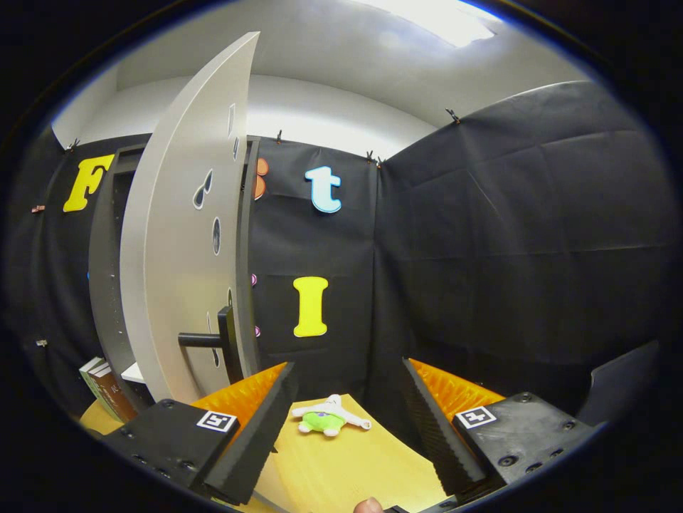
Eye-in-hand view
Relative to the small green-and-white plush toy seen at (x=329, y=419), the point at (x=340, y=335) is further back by 52.3 centimeters.
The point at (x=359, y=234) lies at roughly 116.4 centimeters from the camera.
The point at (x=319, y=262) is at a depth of 104.0 centimeters.
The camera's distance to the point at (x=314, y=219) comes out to 104.8 centimeters.
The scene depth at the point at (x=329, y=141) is 119.0 centimeters.
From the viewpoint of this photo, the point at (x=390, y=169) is 116.7 centimeters away.
